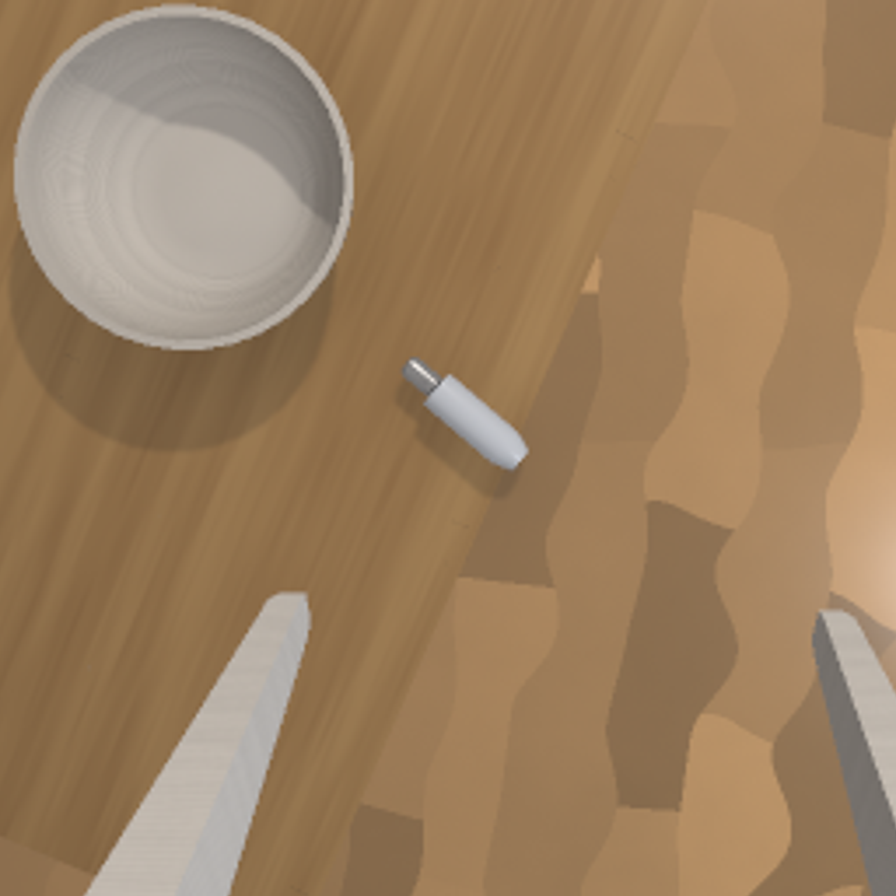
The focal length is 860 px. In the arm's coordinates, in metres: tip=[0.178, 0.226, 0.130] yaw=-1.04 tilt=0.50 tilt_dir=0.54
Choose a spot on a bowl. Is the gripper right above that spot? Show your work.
Bowl: at (183, 176)
Spot straight below the gripper: (568, 416)
Gap right in the picture: about -0.139 m
Gap up in the picture: about 0.081 m
Picture right, in the arm's axes = (cos(yaw), sin(yaw)) = (cos(-1.04), sin(-1.04)) = (0.506, -0.862)
Picture up, in the arm's axes = (-sin(yaw), cos(yaw)) = (0.862, 0.506)
Move = gap right * picture right + gap up * picture up = -0.139 * (0.506, -0.862) + 0.081 * (0.862, 0.506) = (-0.001, 0.161) m
Goal = tip + move = (0.178, 0.226) + (-0.001, 0.161) = (0.177, 0.387) m
Length of the move = sqrt((-0.001)^2 + 0.161^2) = 0.161 m
Lined up (within 0.02 m)? 0.161 >= 0.02, so no
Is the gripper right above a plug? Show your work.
Plug: at (467, 414)
Spot straight below the gripper: (568, 416)
Gap right in the picture: about -0.035 m
Gap up in the picture: about 0.001 m
Picture right, in the arm's axes = (cos(yaw), sin(yaw)) = (cos(-1.04), sin(-1.04)) = (0.506, -0.862)
Picture up, in the arm's axes = (-sin(yaw), cos(yaw)) = (0.862, 0.506)
Move = gap right * picture right + gap up * picture up = -0.035 * (0.506, -0.862) + 0.001 * (0.862, 0.506) = (-0.017, 0.031) m
Goal = tip + move = (0.178, 0.226) + (-0.017, 0.031) = (0.161, 0.257) m
Length of the move = sqrt((-0.017)^2 + 0.031^2) = 0.035 m
Lined up (within 0.02 m)? 0.035 >= 0.02, so no
